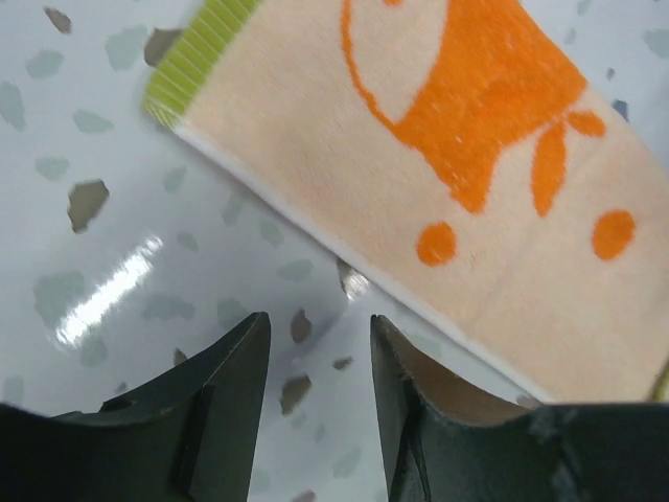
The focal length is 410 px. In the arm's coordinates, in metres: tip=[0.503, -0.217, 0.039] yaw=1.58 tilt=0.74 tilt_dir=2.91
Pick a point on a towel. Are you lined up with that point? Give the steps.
Towel: at (423, 133)
Spot straight below the gripper: (310, 307)
Offset right in the picture: about 0.046 m
Offset up in the picture: about 0.071 m
Picture right, in the arm's axes = (cos(yaw), sin(yaw)) = (cos(1.58), sin(1.58)) = (-0.009, 1.000)
Picture up, in the arm's axes = (-sin(yaw), cos(yaw)) = (-1.000, -0.009)
Move = offset right * picture right + offset up * picture up = 0.046 * (-0.009, 1.000) + 0.071 * (-1.000, -0.009) = (-0.071, 0.045) m
New position = tip + move = (0.503, -0.217) + (-0.071, 0.045) = (0.432, -0.172) m
Distance to move = sqrt((-0.071)^2 + 0.045^2) = 0.084 m
Lined up (within 0.02 m)? 0.084 >= 0.02, so no
